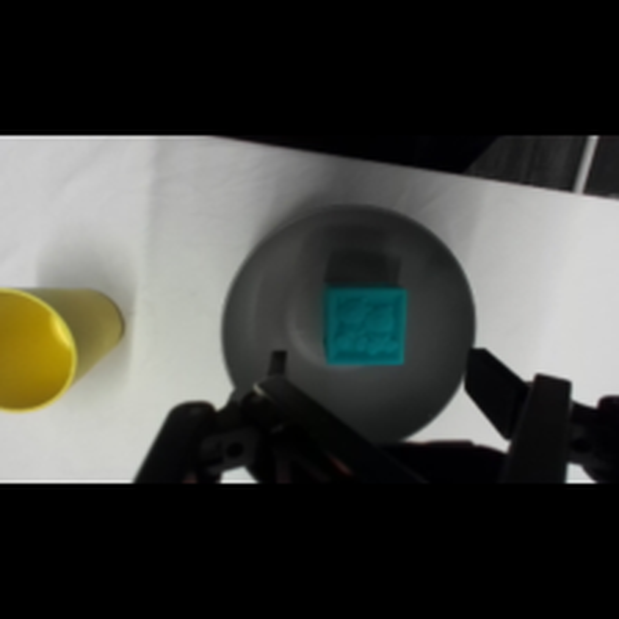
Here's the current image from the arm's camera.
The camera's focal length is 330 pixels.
Operator: Check whether the blue cube measures more than 11 cm from side to side. Yes or no?
Robot: no
Operator: Tell me: the yellow cup or the blue cube, which is nearer the camera? Answer in a sentence.
Robot: When the yellow cup and the blue cube are compared by distance to the camera, the closer is the blue cube.
Operator: How far back from the lens is the grey bowl? Answer in a sentence.
Robot: The grey bowl sits 27.4 cm from the camera.
